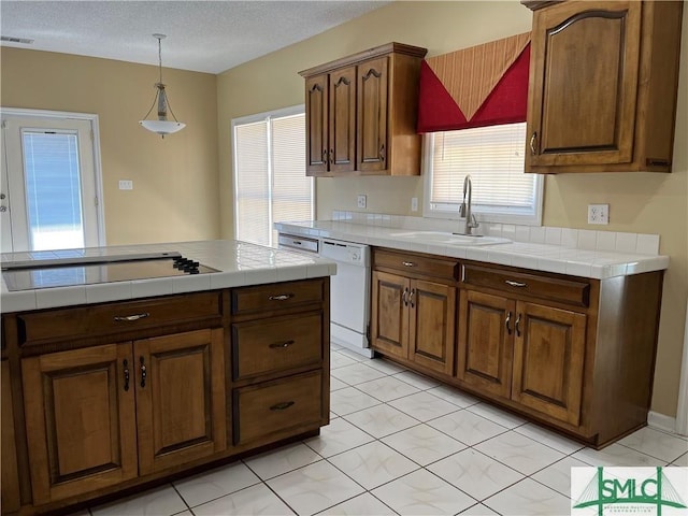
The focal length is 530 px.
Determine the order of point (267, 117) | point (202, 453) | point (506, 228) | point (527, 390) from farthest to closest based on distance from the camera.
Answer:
1. point (267, 117)
2. point (506, 228)
3. point (527, 390)
4. point (202, 453)

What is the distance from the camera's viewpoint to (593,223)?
287 cm

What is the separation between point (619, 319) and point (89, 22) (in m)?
4.62

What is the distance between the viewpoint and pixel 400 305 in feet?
11.1

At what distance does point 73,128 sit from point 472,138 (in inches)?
174

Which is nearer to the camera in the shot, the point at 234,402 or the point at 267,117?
the point at 234,402

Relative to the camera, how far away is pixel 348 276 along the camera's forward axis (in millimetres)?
3758

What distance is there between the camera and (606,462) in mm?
2359

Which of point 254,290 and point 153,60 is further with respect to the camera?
point 153,60

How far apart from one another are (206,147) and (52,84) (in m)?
1.80

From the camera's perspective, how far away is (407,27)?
12.8 feet

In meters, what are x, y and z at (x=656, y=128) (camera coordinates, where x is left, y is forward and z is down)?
(-1.44, 2.42, -0.60)

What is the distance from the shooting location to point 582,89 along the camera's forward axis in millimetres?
2525

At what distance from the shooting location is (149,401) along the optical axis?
1988mm

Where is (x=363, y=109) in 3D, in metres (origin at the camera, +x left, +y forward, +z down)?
(-0.15, 3.86, -1.09)

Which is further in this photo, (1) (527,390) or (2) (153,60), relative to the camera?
(2) (153,60)

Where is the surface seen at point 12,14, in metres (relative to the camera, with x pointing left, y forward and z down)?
(2.69, 4.25, -1.97)

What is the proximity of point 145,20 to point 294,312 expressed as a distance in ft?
11.2

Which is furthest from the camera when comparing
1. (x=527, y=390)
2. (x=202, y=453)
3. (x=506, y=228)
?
(x=506, y=228)

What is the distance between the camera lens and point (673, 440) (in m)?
2.56

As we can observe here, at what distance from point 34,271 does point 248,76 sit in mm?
4298

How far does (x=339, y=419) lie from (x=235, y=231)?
4.20 metres

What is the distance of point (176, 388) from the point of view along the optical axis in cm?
205
